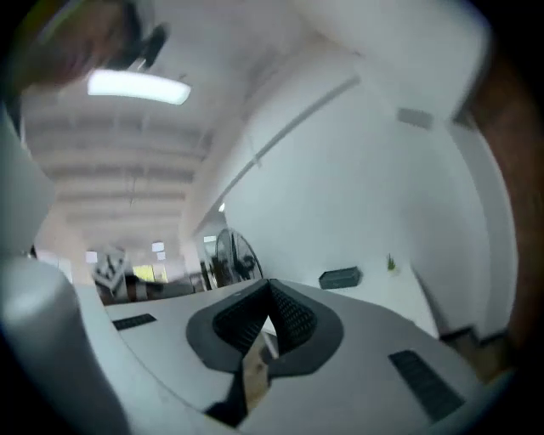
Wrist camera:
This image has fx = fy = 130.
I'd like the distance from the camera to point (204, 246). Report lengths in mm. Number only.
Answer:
3669
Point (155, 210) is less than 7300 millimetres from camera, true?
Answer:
Yes
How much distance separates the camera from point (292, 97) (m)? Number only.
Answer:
1.121
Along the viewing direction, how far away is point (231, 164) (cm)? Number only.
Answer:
197.0
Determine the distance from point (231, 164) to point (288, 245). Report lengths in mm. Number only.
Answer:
1578
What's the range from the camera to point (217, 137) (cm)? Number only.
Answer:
252.1
